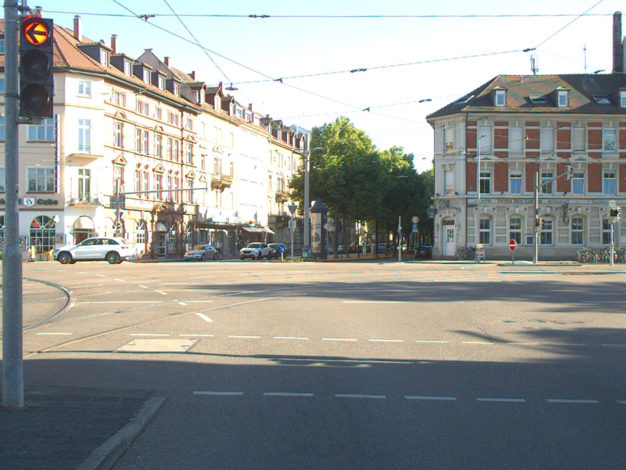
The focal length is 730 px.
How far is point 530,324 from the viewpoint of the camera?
12.9 m

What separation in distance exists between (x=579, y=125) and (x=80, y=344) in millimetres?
55075

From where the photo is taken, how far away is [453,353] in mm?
9597

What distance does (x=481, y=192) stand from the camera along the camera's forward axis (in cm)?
6383

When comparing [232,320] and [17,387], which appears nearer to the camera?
[17,387]

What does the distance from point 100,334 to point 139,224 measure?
56.4 metres

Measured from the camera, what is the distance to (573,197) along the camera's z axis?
57915 millimetres

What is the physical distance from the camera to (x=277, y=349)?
379 inches

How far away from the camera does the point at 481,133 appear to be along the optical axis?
58.1m

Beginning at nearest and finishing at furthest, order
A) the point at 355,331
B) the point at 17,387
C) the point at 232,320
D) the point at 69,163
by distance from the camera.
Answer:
1. the point at 17,387
2. the point at 355,331
3. the point at 232,320
4. the point at 69,163

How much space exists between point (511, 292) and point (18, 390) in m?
15.7

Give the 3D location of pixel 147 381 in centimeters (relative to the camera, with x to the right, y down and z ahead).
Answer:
(-168, 142, 739)

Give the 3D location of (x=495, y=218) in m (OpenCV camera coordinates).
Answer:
(14.50, -1.25, 57.89)

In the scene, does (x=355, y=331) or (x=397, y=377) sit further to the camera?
(x=355, y=331)

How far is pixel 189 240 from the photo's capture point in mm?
75125

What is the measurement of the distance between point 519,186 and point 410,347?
167 ft

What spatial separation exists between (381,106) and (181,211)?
2047 inches

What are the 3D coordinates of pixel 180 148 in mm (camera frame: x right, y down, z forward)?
(-13304, -8239, 72937)

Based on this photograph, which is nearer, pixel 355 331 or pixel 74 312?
pixel 355 331

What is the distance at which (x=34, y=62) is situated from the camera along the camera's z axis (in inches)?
239

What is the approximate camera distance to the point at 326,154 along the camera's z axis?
67714 mm

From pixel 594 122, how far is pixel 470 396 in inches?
2208

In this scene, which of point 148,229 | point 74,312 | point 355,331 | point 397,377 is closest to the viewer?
point 397,377
